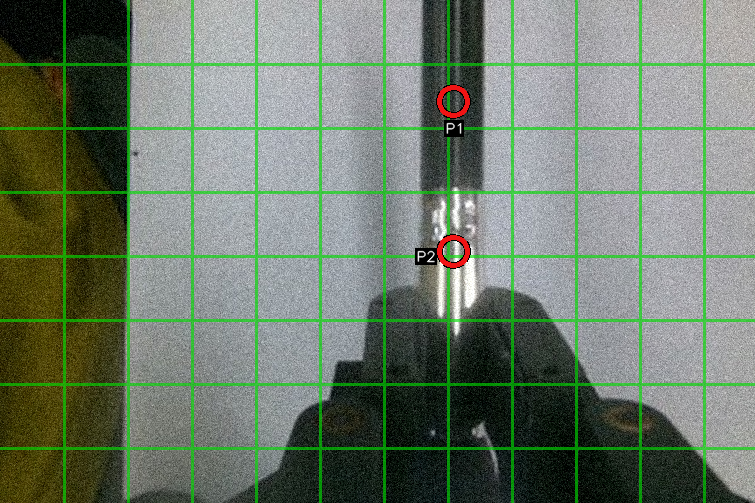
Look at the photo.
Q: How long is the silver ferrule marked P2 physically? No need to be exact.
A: 2 centimeters
